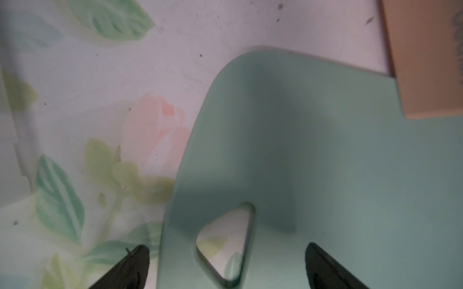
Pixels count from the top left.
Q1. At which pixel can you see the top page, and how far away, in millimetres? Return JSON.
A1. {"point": null, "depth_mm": null}

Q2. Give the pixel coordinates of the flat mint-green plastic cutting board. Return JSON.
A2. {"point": [325, 162]}

